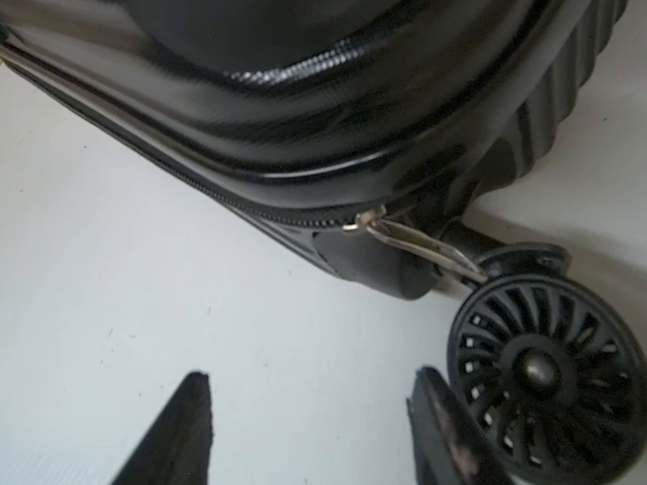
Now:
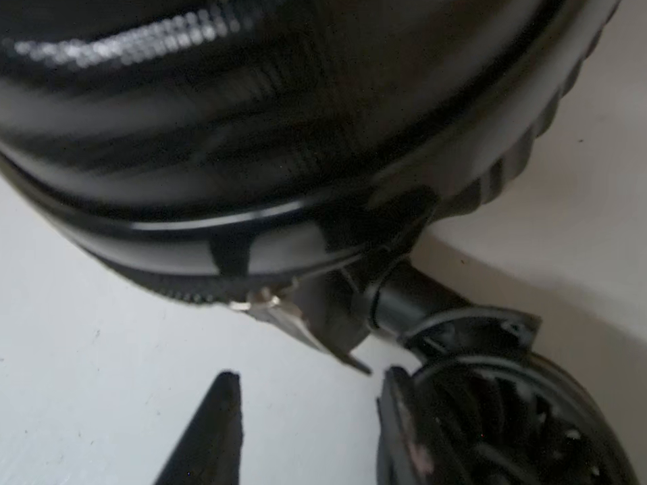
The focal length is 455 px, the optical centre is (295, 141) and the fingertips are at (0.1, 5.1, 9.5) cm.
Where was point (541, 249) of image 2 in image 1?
[576, 213]
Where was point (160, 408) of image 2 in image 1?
[266, 361]
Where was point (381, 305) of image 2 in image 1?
[442, 251]
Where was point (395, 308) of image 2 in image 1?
[453, 252]
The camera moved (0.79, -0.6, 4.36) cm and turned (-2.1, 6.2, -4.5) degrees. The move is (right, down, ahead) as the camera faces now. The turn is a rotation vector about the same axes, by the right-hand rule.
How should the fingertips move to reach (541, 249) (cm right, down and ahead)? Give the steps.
Match in image 1: (576, 213)
Lens distortion: small
Without the rotation = (576, 213) rotated by (2.1, -6.2, 4.5) degrees = (505, 211)
Disparity in y = 211 - 249 = -38 px
Pixels from centre = 211 - 141 = 70 px
Depth = (focal length · move down - pixels from centre · move ahead) / disparity = (455 · (-0.6) - 70 · 4.36) / (-38) = (-273 - 305.2) / (-38) = -578.2 / (-38) = 15.2 cm
Right of the camera ≈ 8.2 cm
Down from the camera ≈ 3.4 cm
Offset = (right, down, depth) - fingertips = (8.2, 3.4, 15.2) - (0.1, 5.1, 9.5) = (8.1, -1.7, 5.7) cm
Between the fingers? no
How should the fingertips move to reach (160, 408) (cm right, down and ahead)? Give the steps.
Match in image 1: (266, 361)
Lens distortion: small
Without the rotation = (266, 361) rotated by (2.1, -6.2, 4.5) degrees = (200, 339)
Disparity in y = 339 - 408 = -69 px
Pixels from centre = 339 - 141 = 198 px
Depth = (focal length · move down - pixels from centre · move ahead) / disparity = (455 · (-0.6) - 198 · 4.36) / (-69) = (-273 - 863.28) / (-69) = -1136.28 / (-69) = 16.5 cm
Right of the camera ≈ -4.9 cm
Down from the camera ≈ 9.0 cm
Offset = (right, down, depth) - fingertips = (-4.9, 9.0, 16.5) - (0.1, 5.1, 9.5) = (-5.0, 3.9, 7.0) cm
Between the fingers? no
